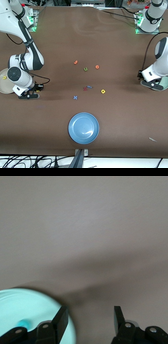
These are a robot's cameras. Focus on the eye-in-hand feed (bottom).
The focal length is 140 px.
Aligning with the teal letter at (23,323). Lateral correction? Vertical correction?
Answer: left by 13.4 centimeters, then down by 6.4 centimeters
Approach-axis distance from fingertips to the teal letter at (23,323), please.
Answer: 8.7 centimeters
